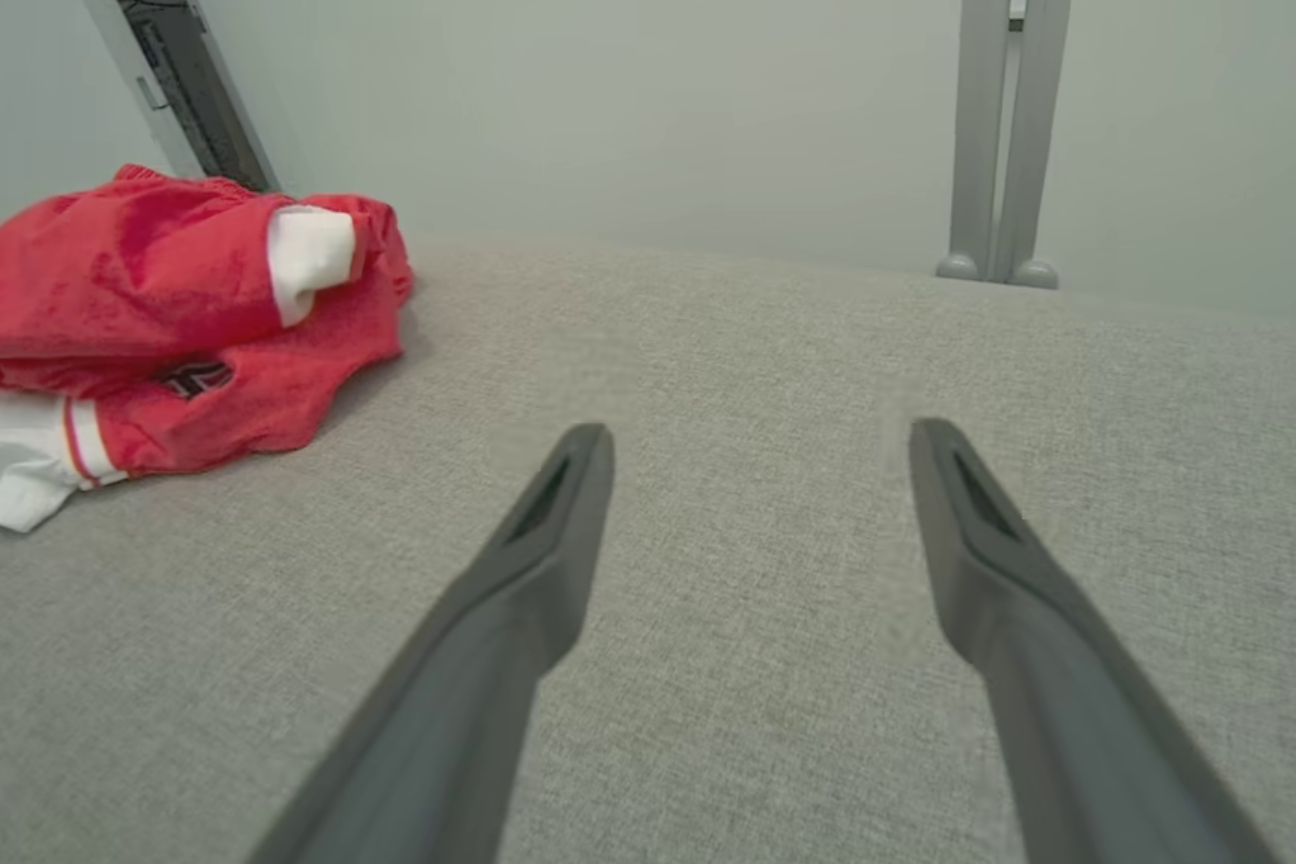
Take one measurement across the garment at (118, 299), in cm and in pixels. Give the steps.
Physical span ≈ 13.3 cm
Endpoints: (85, 190), (173, 473)
Apparent span = √((173 - 85)² + (473 - 190)²) = 296 px
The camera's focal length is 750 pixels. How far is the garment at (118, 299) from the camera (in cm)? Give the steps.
Depth = focal length · physical span / apparent span = 750 · 13.3 / 296 = 33.7 cm
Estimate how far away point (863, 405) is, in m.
0.306
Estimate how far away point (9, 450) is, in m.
0.314
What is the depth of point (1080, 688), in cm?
6.8
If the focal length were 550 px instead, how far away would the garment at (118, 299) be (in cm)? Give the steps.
Depth = focal length · physical span / apparent span = 550 · 13.3 / 296 = 24.7 cm
